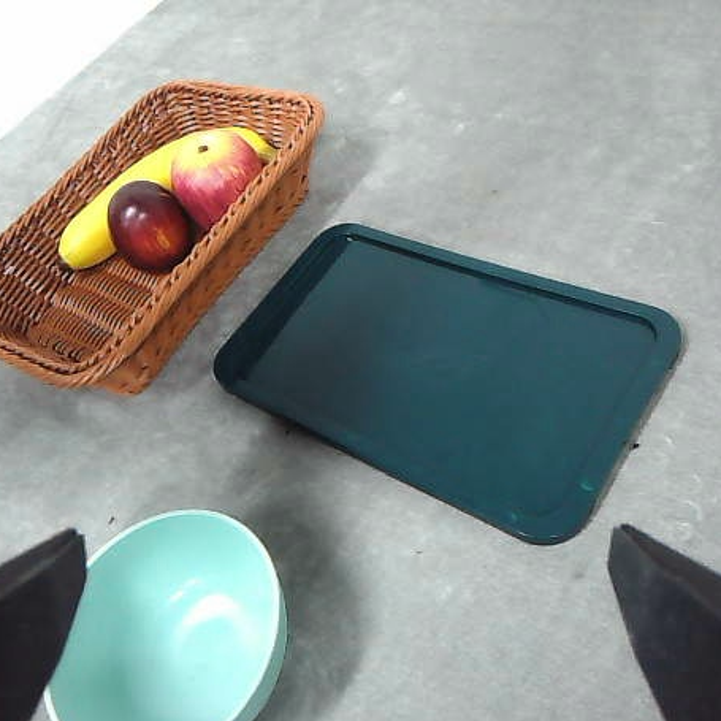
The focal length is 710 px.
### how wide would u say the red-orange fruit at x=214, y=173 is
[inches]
2.6 in.

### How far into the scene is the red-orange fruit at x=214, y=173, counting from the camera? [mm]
516 mm.

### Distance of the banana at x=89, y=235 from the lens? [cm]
55.6 cm.

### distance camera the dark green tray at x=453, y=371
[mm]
439 mm.

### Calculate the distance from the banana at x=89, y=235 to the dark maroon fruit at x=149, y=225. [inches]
2.6 in.

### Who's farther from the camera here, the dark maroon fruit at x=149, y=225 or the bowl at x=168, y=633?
The dark maroon fruit.

